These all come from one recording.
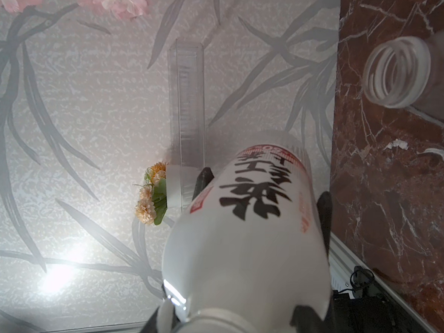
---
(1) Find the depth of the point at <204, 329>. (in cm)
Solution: 7.0 cm
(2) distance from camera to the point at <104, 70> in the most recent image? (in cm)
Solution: 62.2 cm
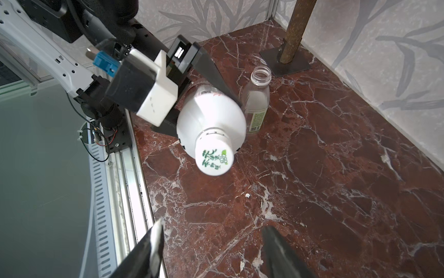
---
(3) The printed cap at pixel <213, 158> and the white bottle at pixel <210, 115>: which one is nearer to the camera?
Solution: the printed cap
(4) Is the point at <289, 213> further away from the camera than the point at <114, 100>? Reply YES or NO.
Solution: YES
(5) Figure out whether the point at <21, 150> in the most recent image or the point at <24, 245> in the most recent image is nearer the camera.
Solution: the point at <24, 245> in the most recent image
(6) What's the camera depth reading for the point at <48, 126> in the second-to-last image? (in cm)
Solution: 64.2 cm
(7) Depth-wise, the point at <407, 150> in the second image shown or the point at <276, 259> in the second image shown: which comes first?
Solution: the point at <276, 259> in the second image shown
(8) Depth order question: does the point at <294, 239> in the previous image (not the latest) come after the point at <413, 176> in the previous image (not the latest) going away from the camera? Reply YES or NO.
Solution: NO
